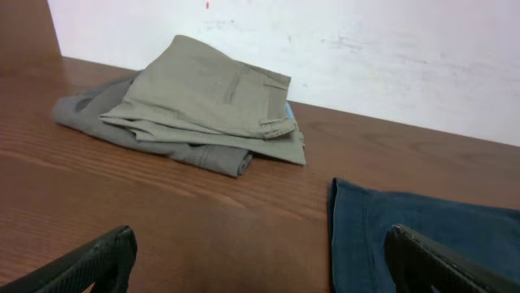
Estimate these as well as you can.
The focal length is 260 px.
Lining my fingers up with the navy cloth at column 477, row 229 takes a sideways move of 11.2 inches right.
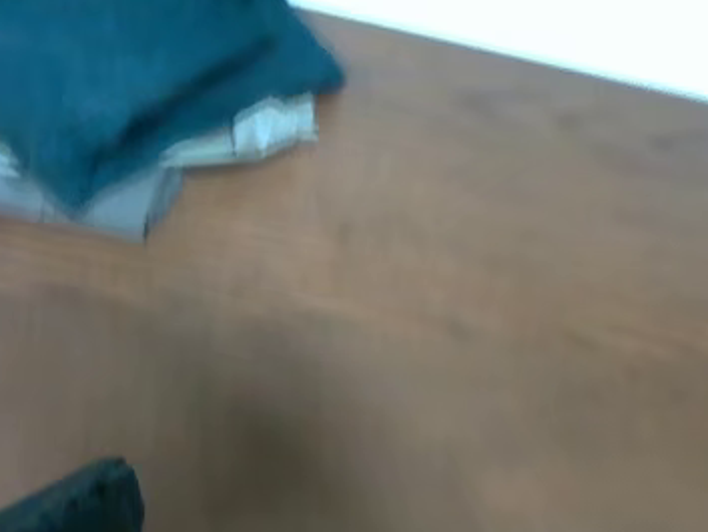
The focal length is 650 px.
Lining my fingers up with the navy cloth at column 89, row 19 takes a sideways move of 8.5 inches left.
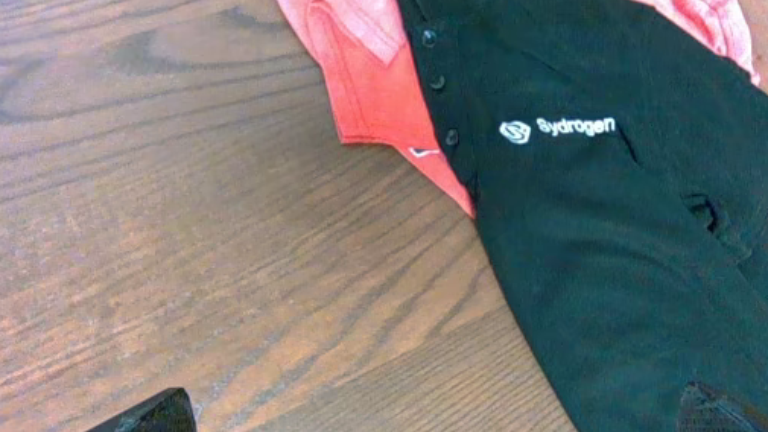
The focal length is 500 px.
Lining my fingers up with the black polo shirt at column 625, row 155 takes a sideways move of 5.5 inches right.
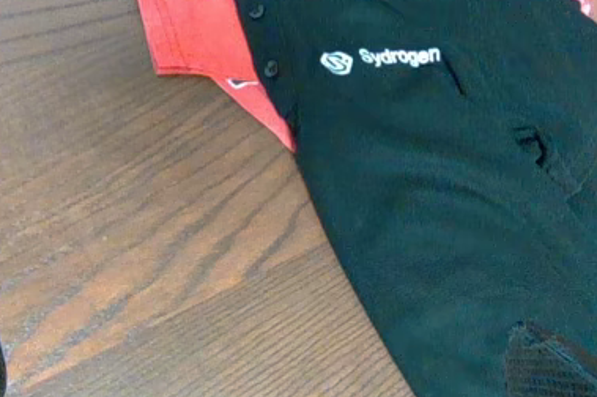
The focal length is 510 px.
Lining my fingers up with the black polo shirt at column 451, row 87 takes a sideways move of 5.5 inches right.
